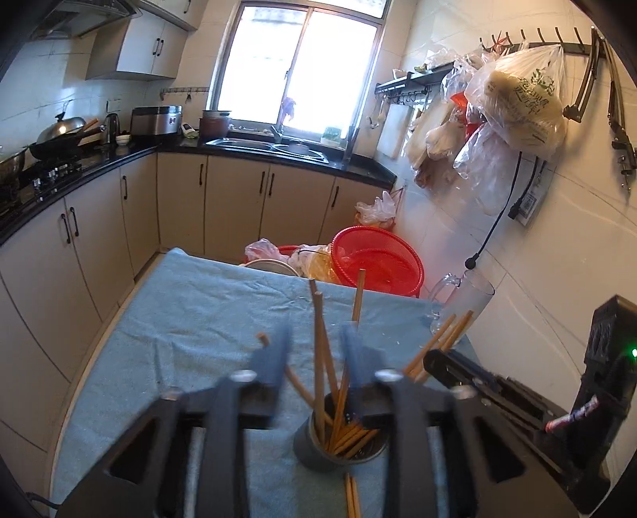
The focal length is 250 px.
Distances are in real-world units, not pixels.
The estimated distance from pixel (x=262, y=214) to pixel (x=322, y=242) is 0.40 m.
Along the camera's viewing axis, pixel (x=262, y=214) is 1.39 m out.
The z-distance from the camera to pixel (x=304, y=190) is 1.32 m.
